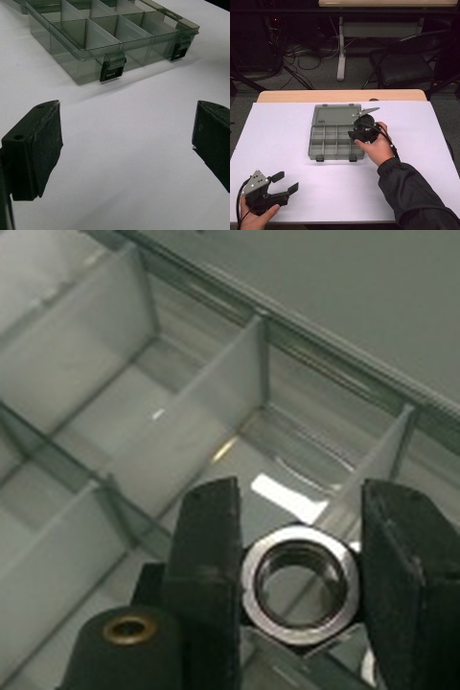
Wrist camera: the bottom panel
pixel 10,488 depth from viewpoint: 200 mm
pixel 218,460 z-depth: 199 mm
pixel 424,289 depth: 223 mm
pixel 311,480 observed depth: 193 mm
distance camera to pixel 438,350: 209 mm
